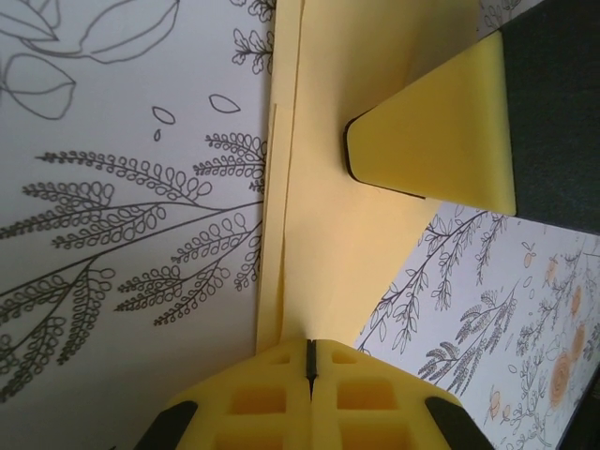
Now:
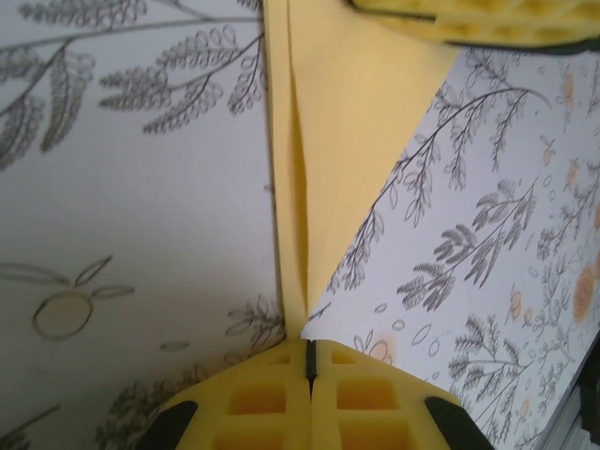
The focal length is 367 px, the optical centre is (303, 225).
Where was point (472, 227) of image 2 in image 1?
[455, 341]
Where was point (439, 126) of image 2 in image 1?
[428, 256]
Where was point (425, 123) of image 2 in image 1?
[415, 255]
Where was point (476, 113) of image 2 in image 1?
[463, 237]
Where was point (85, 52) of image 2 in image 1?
[107, 265]
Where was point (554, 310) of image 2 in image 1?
[531, 401]
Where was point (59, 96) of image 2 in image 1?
[79, 311]
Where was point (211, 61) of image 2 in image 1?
[221, 247]
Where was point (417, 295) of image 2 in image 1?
hidden
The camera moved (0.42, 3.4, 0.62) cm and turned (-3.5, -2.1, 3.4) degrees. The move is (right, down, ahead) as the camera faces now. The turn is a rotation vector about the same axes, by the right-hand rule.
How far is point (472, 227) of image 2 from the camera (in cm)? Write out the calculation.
Same point in image 1: (455, 341)
Lens distortion: small
Corrected for the turn = (455, 341) rotated by (3.5, 2.1, -3.4) degrees = (474, 309)
Disparity in y = 309 - 227 = 82 px
Pixels from centre = 309 - 225 = 84 px
Depth = (focal length * move down - pixels from centre * move ahead) / disparity = (367 * 3.4 - 84 * 0.62) / 82 = (1247.8 - 52.08) / 82 = 1195.72 / 82 = 14.6 cm
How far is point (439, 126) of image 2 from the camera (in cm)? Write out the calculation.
Same point in image 1: (428, 256)
Lens distortion: small
Corrected for the turn = (428, 256) rotated by (3.5, 2.1, -3.4) degrees = (444, 226)
Disparity in y = 226 - 126 = 100 px
Pixels from centre = 226 - 225 = 1 px
Depth = (focal length * move down - pixels from centre * move ahead) / disparity = (367 * 3.4 - 1 * 0.62) / 100 = (1247.8 - 0.62) / 100 = 1247.18 / 100 = 12.5 cm
